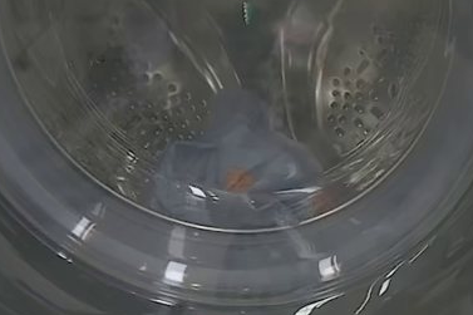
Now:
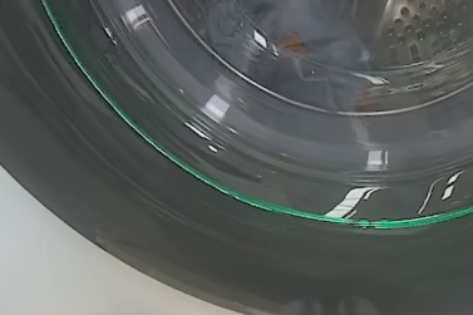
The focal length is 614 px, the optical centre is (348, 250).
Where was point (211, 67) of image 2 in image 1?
[165, 235]
